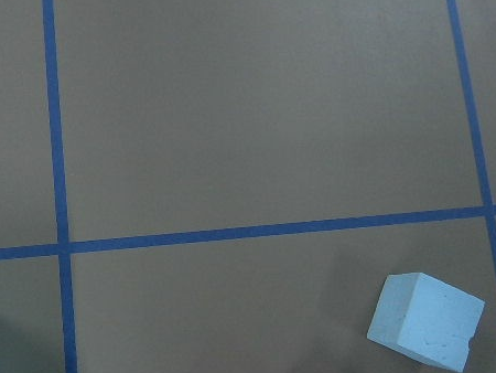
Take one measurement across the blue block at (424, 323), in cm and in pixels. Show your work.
Physical size ≈ 6.7 cm
Edges: (413, 358), (439, 281)
Apparent size = √((439 - 413)² + (358 - 281)²) = 81 px
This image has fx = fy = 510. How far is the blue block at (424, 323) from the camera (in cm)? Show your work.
Distance = focal length · physical size / apparent size = 510 · 6.7 / 81 = 42.2 cm
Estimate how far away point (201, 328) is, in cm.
45.8
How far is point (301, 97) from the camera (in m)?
0.499
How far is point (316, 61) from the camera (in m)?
0.506
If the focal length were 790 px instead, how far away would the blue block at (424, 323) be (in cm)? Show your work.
Distance = focal length · physical size / apparent size = 790 · 6.7 / 81 = 65.3 cm
